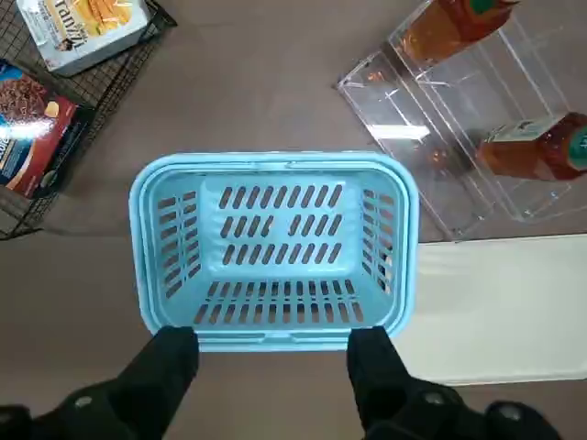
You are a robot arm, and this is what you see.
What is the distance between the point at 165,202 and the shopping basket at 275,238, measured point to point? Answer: About 19.5 cm
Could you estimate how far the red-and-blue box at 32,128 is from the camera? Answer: About 48.8 cm
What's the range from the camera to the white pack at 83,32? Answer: About 47.6 cm
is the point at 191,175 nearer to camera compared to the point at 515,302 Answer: Yes
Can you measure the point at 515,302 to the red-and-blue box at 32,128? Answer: About 79.7 cm
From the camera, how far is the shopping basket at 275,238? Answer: About 58.0 cm
